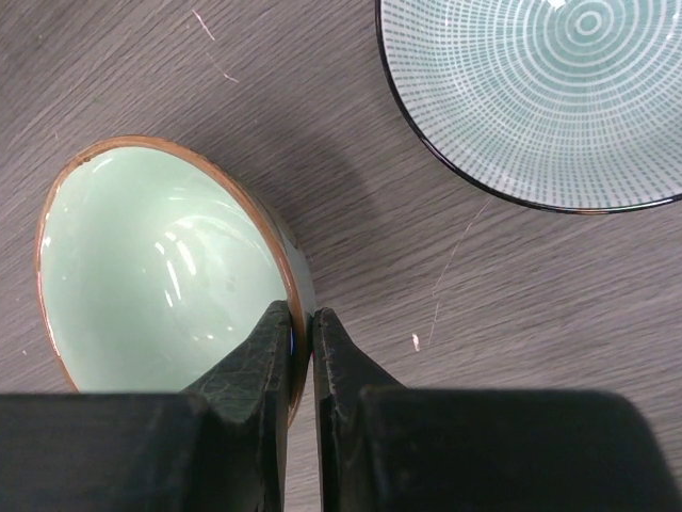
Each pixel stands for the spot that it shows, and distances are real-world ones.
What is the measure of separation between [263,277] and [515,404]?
13.8 cm

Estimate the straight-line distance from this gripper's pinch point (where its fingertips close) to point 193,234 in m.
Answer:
0.056

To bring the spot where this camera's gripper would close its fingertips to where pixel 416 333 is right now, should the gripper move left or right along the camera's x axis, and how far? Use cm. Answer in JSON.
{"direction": "right", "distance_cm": 4.6}

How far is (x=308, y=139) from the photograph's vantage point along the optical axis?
7.90 inches

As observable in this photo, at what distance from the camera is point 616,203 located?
0.122m

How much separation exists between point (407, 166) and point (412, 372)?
3.63 inches

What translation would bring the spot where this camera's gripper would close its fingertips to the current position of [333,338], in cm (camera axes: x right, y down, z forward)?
(1.0, 0.0, -3.8)

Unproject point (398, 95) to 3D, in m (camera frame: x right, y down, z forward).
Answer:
(0.016, -0.044, 0.129)

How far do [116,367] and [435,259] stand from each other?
138mm

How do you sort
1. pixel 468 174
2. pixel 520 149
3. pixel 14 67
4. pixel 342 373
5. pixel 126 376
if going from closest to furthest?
pixel 342 373
pixel 468 174
pixel 520 149
pixel 126 376
pixel 14 67

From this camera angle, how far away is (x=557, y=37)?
0.156 metres

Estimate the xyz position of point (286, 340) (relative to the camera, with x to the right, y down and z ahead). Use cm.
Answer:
(-1.4, 2.2, 11.7)

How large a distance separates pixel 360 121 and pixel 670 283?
13.2cm

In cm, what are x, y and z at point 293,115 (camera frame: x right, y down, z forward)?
(-2.1, -6.1, 20.0)

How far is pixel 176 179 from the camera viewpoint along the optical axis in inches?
6.16

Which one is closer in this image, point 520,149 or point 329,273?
point 520,149

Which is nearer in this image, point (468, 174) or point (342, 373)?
point (342, 373)

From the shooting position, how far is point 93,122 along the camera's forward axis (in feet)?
0.752

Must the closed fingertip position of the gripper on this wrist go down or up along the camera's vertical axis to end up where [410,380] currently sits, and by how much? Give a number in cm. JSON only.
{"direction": "down", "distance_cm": 3.7}

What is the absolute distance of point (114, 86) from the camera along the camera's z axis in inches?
8.72

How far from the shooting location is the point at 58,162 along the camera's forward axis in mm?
242

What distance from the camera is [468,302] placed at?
198 mm

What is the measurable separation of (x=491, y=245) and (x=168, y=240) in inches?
5.03

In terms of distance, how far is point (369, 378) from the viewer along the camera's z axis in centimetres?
8.8

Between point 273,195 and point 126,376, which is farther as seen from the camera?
point 273,195

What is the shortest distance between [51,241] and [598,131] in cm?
19.2

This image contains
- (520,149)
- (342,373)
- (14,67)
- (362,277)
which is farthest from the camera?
(14,67)
